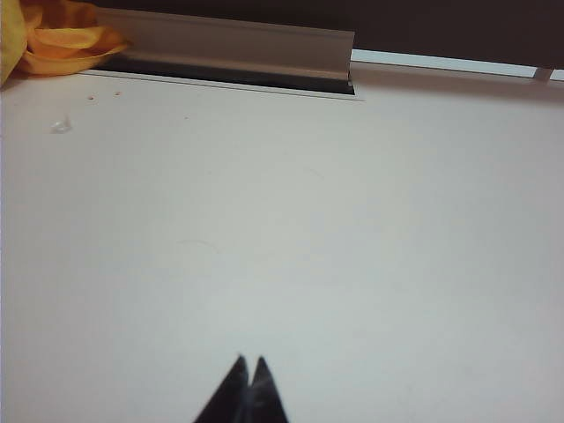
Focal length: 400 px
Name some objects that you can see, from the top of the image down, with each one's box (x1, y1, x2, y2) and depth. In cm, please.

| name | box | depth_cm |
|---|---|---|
| orange cloth | [16, 0, 128, 76] | 50.4 |
| clear plastic scrap | [51, 115, 72, 134] | 40.3 |

